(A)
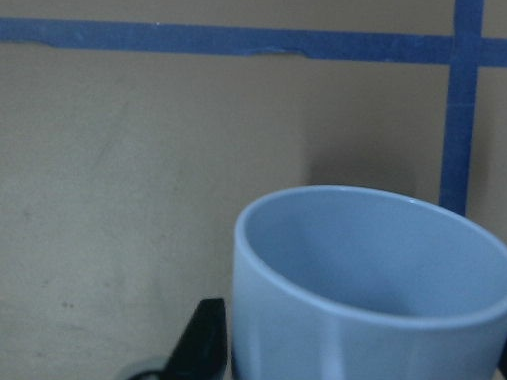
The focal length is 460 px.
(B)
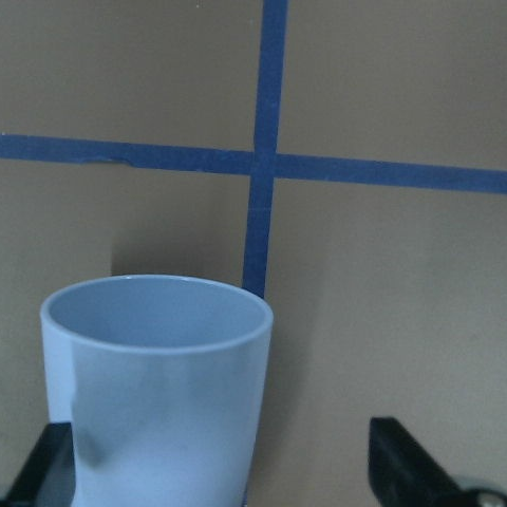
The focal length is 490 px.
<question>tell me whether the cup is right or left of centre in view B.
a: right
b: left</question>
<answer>b</answer>
